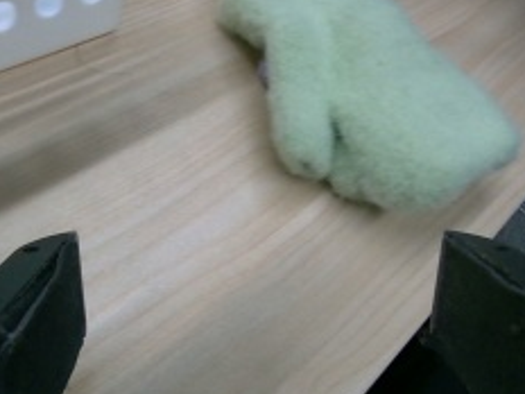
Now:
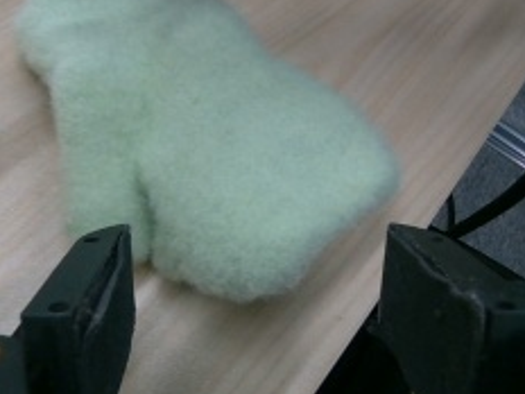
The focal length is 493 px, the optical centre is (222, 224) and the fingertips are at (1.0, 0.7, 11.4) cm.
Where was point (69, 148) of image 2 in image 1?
[282, 83]
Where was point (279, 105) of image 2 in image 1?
[436, 78]
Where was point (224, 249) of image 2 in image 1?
[403, 167]
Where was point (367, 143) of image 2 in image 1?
[496, 116]
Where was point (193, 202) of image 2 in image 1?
[381, 132]
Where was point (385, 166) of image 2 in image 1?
[511, 134]
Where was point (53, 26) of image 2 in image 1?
out of view
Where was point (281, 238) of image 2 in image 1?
[446, 165]
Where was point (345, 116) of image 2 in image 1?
[479, 95]
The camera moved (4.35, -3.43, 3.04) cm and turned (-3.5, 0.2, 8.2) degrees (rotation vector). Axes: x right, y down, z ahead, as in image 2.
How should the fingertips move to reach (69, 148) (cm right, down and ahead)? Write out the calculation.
Same point in image 1: (282, 83)
Lens distortion: small
Without the rotation = (282, 83) rotated by (3.5, -0.2, -8.2) degrees = (258, 43)
Shift in x = 258 − 69 = 189 px
Pixels from centre = 258 − 222 = 36 px
Depth = (focal length × move right − pixels from centre × move ahead) / shift = (493 × 4.35 − 36 × 3.04) / 189 = (2144.55 − 109.44) / 189 = 2035.11 / 189 = 10.8 cm
Right of the camera = (x − centre x) × depth / focal length = (69 − 222) × 10.8 / 493 = -3.4 cm
Down from the camera = (y − centre y) × depth / focal length = (148 − 224) × 10.8 / 493 = -1.7 cm
Offset = (right, down, depth) − fingertips = (-3.4, -1.7, 10.8) − (1.0, 0.7, 11.4) = (-4.4, -2.4, -0.6) cm
Would the fingertips close on that exact spot? no
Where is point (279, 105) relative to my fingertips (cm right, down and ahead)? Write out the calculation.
Same point in image 1: (436, 78)
Lens distortion: small
Without the rotation = (436, 78) rotated by (3.5, -0.2, -8.2) degrees = (413, 15)
Shift in x = 413 − 279 = 134 px
Pixels from centre = 413 − 222 = 191 px
Depth = (focal length × move right − pixels from centre × move ahead) / shift = (493 × 4.35 − 191 × 3.04) / 134 = (2144.55 − 580.64) / 134 = 1563.91 / 134 = 11.7 cm
Right of the camera = (x − centre x) × depth / focal length = (279 − 222) × 11.7 / 493 = 1.4 cm
Down from the camera = (y − centre y) × depth / focal length = (105 − 224) × 11.7 / 493 = -2.8 cm
Offset = (right, down, depth) − fingertips = (1.4, -2.8, 11.7) − (1.0, 0.7, 11.4) = (0.4, -3.5, 0.3) cm
Would the fingertips close on that exact spot? no
